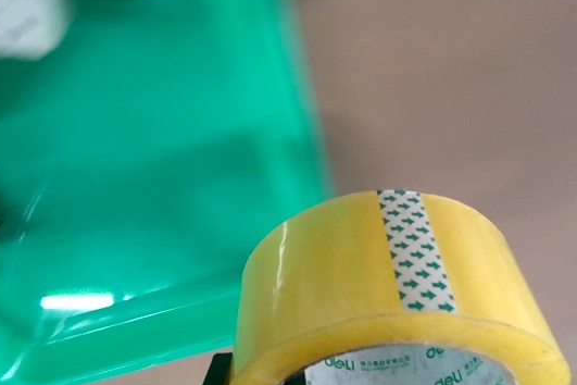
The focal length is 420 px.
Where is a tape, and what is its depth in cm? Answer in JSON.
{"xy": [391, 295], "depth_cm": 11.0}
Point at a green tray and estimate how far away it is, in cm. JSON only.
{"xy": [135, 158], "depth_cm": 21.3}
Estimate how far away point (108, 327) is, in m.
0.305
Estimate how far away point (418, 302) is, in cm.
10.7
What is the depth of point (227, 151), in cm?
21.8
